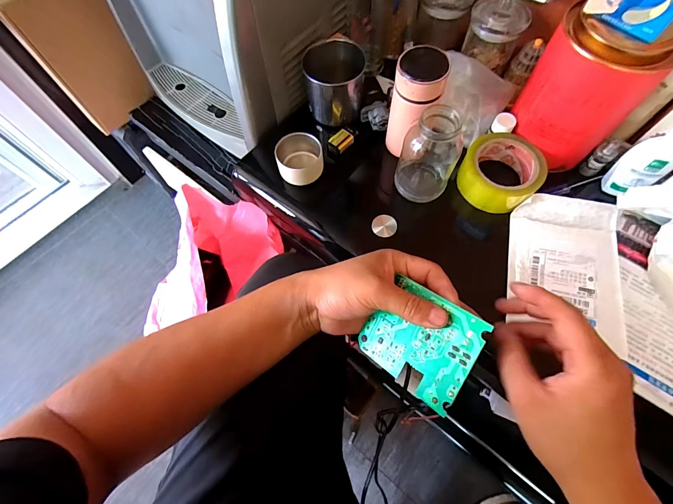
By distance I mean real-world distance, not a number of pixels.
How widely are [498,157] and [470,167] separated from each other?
7.5cm

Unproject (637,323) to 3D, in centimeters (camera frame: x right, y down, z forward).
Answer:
(35.7, 8.5, 40.1)

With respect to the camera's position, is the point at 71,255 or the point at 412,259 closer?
the point at 412,259

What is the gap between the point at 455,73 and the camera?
0.470m

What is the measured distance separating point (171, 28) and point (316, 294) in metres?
0.521

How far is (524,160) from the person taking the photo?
0.473m

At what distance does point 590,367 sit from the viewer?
228 mm

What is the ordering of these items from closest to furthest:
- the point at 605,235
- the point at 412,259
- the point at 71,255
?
the point at 412,259
the point at 605,235
the point at 71,255

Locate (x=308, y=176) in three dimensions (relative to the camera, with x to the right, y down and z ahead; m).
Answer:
(-0.040, -0.109, 0.493)

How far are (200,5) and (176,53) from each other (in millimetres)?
150

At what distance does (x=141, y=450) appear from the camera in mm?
278

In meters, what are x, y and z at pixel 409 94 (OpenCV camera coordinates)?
(0.090, -0.192, 0.413)

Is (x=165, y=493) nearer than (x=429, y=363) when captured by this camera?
No

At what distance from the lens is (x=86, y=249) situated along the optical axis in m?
0.912

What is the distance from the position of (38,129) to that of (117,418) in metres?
0.829

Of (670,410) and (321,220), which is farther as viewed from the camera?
(321,220)

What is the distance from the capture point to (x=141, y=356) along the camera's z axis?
0.901 ft

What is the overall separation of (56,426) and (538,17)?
689mm

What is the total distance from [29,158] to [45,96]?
18.1 centimetres

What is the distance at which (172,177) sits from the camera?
0.821 metres

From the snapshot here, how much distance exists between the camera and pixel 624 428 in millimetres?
226

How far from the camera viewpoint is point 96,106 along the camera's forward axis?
66.8 centimetres

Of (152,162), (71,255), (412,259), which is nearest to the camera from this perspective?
(412,259)
